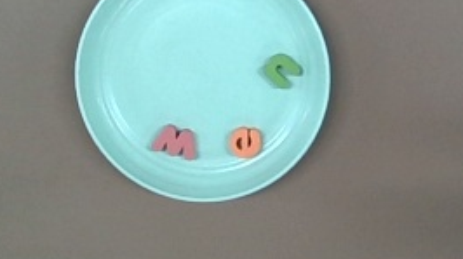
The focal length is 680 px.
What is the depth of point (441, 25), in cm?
53.8
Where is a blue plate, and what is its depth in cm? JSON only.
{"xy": [180, 42], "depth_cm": 53.8}
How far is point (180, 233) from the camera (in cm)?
56.8
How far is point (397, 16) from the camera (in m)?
0.54
